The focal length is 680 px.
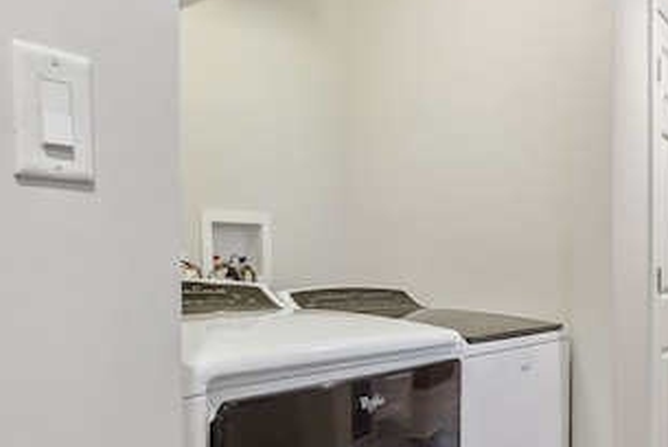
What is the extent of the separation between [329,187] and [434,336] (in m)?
1.19

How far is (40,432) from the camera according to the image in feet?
2.09

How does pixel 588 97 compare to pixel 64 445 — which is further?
pixel 588 97

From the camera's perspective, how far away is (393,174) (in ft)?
7.86

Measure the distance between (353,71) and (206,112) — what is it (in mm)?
694

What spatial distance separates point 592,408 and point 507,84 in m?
1.00

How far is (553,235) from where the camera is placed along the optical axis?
2.00 metres

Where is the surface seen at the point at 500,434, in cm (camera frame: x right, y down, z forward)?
(39, 50, 155)

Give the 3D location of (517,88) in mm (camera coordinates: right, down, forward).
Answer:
(559, -399, 2117)

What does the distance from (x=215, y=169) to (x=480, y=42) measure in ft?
3.03

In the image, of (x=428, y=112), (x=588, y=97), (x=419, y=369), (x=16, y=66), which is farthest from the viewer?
(x=428, y=112)

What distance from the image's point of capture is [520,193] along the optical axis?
2089mm

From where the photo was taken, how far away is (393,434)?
3.85 ft

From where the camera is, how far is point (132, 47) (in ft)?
2.46

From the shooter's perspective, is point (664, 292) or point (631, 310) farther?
point (664, 292)

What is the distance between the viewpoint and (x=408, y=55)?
7.87 ft

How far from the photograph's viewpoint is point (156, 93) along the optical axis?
2.52 ft

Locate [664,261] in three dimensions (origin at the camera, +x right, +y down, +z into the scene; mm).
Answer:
(1157, 139, 2364)

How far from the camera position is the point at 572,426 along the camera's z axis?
6.24 feet

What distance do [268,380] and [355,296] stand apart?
1.17 metres

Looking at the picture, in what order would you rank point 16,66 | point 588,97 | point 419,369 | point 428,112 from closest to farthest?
1. point 16,66
2. point 419,369
3. point 588,97
4. point 428,112

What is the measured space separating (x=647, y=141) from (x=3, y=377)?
2.06 meters

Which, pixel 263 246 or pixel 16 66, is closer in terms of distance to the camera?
pixel 16 66
